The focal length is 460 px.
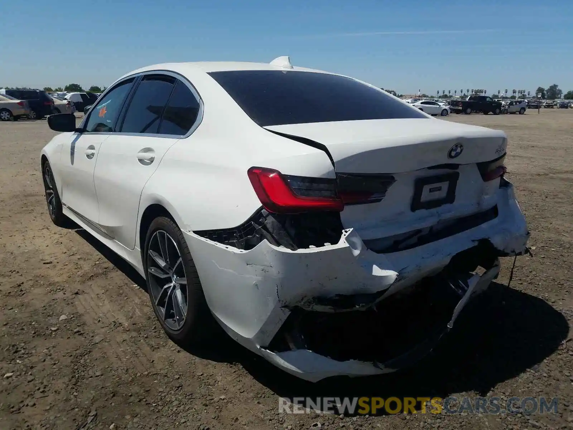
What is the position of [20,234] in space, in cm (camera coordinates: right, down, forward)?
(-286, 21, 489)

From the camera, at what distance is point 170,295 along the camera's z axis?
2.79 metres

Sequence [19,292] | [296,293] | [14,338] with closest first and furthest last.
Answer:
[296,293], [14,338], [19,292]

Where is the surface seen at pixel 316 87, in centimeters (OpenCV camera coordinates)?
(20, -85, 306)

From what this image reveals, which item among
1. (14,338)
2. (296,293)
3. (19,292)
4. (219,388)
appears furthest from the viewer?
(19,292)

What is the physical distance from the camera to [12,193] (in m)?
6.77

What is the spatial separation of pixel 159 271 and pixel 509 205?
2.24m

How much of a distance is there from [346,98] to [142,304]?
6.78 ft

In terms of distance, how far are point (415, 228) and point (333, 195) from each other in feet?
1.72

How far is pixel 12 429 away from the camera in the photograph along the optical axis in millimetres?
2125

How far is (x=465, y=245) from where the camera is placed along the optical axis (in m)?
2.41

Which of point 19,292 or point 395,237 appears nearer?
point 395,237

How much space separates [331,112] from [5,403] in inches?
91.7

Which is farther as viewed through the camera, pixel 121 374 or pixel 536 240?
pixel 536 240

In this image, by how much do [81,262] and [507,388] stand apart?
354 cm

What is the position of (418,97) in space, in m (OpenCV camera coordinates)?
(19.67, -17.48, 67.81)

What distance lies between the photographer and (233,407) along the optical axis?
2281mm

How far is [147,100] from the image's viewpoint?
11.0ft

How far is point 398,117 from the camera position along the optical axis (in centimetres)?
286

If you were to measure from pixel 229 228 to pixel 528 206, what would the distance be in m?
5.13

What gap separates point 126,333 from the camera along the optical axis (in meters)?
2.96

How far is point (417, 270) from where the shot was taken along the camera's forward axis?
2152 millimetres

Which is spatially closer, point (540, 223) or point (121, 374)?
point (121, 374)
